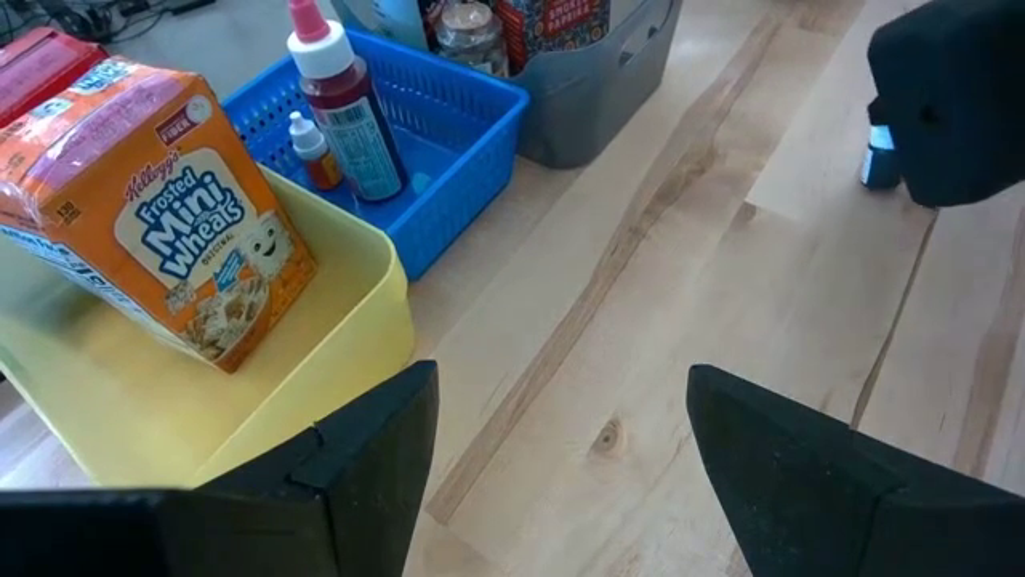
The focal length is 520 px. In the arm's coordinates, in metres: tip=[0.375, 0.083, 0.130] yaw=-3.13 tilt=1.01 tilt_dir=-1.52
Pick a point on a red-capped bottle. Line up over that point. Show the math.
Red-capped bottle: at (337, 85)
Going straight down, the gripper lands at: (559, 528)
Offset right in the picture ≈ -0.099 m
Offset up in the picture ≈ 0.177 m
Picture right, in the arm's axes = (cos(yaw), sin(yaw)) = (cos(-3.13), sin(-3.13)) = (-1.000, -0.012)
Picture up, in the arm's axes = (-sin(yaw), cos(yaw)) = (0.012, -1.000)
Move = offset right * picture right + offset up * picture up = -0.099 * (-1.000, -0.012) + 0.177 * (0.012, -1.000) = (0.101, -0.176) m
Target = tip + move = (0.375, 0.083) + (0.101, -0.176) = (0.476, -0.093) m
Distance to move = sqrt(0.101^2 + (-0.176)^2) = 0.203 m
Lined up to begin with (within 0.02 m)? 0.203 >= 0.02, so no
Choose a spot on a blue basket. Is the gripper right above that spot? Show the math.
Blue basket: at (454, 109)
Going straight down, the gripper lands at: (559, 528)
Offset right in the picture ≈ -0.052 m
Offset up in the picture ≈ 0.214 m
Picture right, in the arm's axes = (cos(yaw), sin(yaw)) = (cos(-3.13), sin(-3.13)) = (-1.000, -0.012)
Picture up, in the arm's axes = (-sin(yaw), cos(yaw)) = (0.012, -1.000)
Move = offset right * picture right + offset up * picture up = -0.052 * (-1.000, -0.012) + 0.214 * (0.012, -1.000) = (0.055, -0.213) m
Target = tip + move = (0.375, 0.083) + (0.055, -0.213) = (0.430, -0.130) m
Distance to move = sqrt(0.055^2 + (-0.213)^2) = 0.220 m
Lined up (within 0.02 m)? 0.220 >= 0.02, so no
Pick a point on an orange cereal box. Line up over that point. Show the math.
Orange cereal box: at (140, 205)
Going straight down, the gripper lands at: (559, 528)
Offset right in the picture ≈ -0.147 m
Offset up in the picture ≈ 0.085 m
Picture right, in the arm's axes = (cos(yaw), sin(yaw)) = (cos(-3.13), sin(-3.13)) = (-1.000, -0.012)
Picture up, in the arm's axes = (-sin(yaw), cos(yaw)) = (0.012, -1.000)
Move = offset right * picture right + offset up * picture up = -0.147 * (-1.000, -0.012) + 0.085 * (0.012, -1.000) = (0.148, -0.083) m
Target = tip + move = (0.375, 0.083) + (0.148, -0.083) = (0.523, 0.000) m
Distance to move = sqrt(0.148^2 + (-0.083)^2) = 0.170 m
Lined up to begin with (within 0.02 m)? 0.170 >= 0.02, so no
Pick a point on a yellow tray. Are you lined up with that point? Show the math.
Yellow tray: at (157, 422)
Going straight down, the gripper lands at: (559, 528)
Offset right in the picture ≈ -0.189 m
Offset up in the picture ≈ 0.049 m
Picture right, in the arm's axes = (cos(yaw), sin(yaw)) = (cos(-3.13), sin(-3.13)) = (-1.000, -0.012)
Picture up, in the arm's axes = (-sin(yaw), cos(yaw)) = (0.012, -1.000)
Move = offset right * picture right + offset up * picture up = -0.189 * (-1.000, -0.012) + 0.049 * (0.012, -1.000) = (0.190, -0.047) m
Target = tip + move = (0.375, 0.083) + (0.190, -0.047) = (0.565, 0.036) m
Distance to move = sqrt(0.190^2 + (-0.047)^2) = 0.196 m
Lined up (within 0.02 m)? 0.196 >= 0.02, so no
